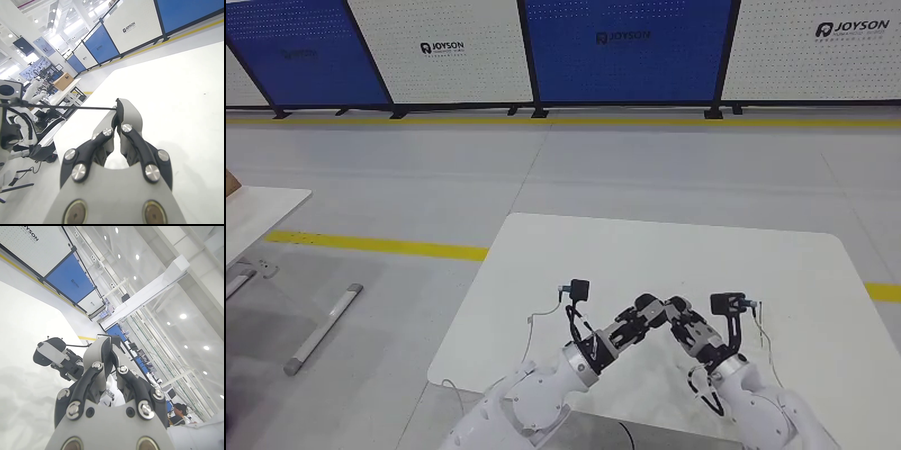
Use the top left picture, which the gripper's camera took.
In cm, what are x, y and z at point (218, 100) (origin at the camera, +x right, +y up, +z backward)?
(21.8, 2.4, -17.5)

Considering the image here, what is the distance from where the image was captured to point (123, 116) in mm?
99

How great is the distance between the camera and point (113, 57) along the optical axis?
9.896 feet

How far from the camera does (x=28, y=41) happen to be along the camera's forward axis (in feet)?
12.86

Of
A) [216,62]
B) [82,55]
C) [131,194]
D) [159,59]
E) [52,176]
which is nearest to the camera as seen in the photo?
[131,194]

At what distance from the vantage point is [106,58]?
321.7 cm

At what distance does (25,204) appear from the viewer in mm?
1505

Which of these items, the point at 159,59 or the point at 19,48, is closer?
the point at 159,59

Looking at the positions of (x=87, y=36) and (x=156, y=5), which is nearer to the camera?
(x=156, y=5)

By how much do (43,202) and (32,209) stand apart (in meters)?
0.20

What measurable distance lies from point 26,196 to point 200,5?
12.988 feet

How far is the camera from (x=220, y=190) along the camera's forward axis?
4.61 inches

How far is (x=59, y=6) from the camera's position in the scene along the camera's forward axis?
4026 millimetres

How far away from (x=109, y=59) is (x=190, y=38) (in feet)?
7.64

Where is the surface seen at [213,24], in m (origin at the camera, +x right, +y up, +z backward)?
(1.538, 1.331, -1.237)

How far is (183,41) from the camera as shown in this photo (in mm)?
1439

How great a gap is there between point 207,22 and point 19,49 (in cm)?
598.9

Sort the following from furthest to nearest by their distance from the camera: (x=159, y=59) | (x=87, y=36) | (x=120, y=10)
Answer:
(x=87, y=36) > (x=120, y=10) > (x=159, y=59)

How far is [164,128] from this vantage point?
0.21m

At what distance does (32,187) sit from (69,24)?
19.668 feet

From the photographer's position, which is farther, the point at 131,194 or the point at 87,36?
the point at 87,36

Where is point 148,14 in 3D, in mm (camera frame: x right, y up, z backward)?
(720, 1910, -1688)

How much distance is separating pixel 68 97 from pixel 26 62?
473.4 cm
